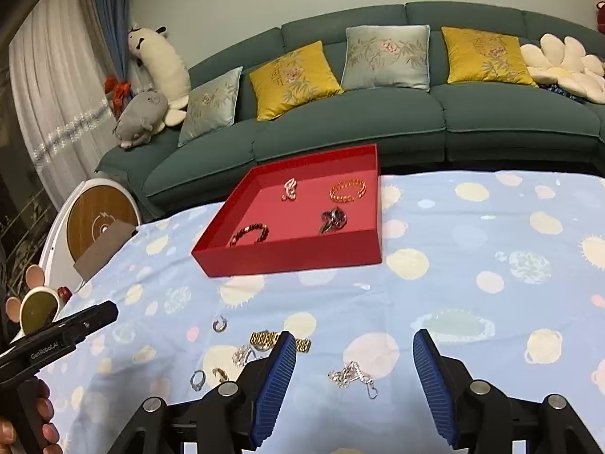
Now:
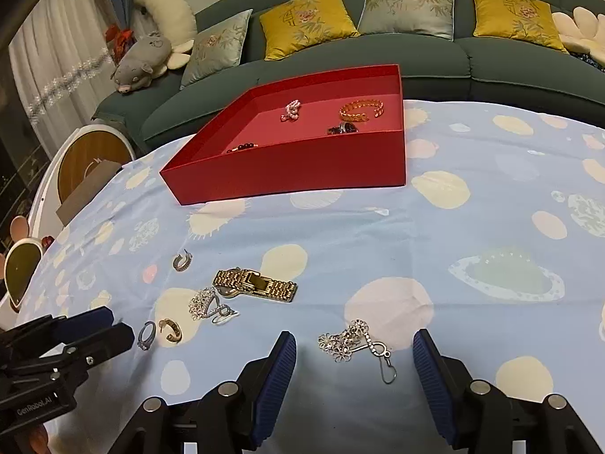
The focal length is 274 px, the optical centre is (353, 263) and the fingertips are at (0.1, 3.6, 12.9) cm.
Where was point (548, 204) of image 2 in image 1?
[491, 264]
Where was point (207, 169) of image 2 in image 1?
[231, 253]
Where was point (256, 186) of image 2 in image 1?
[271, 266]
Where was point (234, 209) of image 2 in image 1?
[256, 284]
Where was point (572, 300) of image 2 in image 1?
[500, 337]
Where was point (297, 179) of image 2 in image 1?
[302, 261]
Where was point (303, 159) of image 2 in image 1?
[306, 250]
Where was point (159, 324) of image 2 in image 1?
[212, 372]
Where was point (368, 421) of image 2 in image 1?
[362, 422]
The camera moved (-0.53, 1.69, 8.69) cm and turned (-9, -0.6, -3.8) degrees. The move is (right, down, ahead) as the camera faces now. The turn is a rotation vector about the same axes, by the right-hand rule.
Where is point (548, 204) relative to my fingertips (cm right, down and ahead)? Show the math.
Same point in image 1: (491, 264)
Lens distortion: too large to triangulate
Estimated depth ≈ 17.4 cm
Right of the camera ≈ 15.5 cm
Down from the camera ≈ -4.7 cm
Offset = (right, down, depth) - fingertips = (15.5, -4.7, 17.4) - (0.1, 3.6, 12.9) = (15.4, -8.3, 4.5) cm
Between the fingers? no
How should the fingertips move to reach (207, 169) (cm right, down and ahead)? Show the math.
Same point in image 1: (231, 253)
Lens distortion: too large to triangulate
Estimated depth ≈ 21.2 cm
Right of the camera ≈ -13.2 cm
Down from the camera ≈ -8.5 cm
Offset = (right, down, depth) - fingertips = (-13.2, -8.5, 21.2) - (0.1, 3.6, 12.9) = (-13.3, -12.1, 8.3) cm
Between the fingers? no
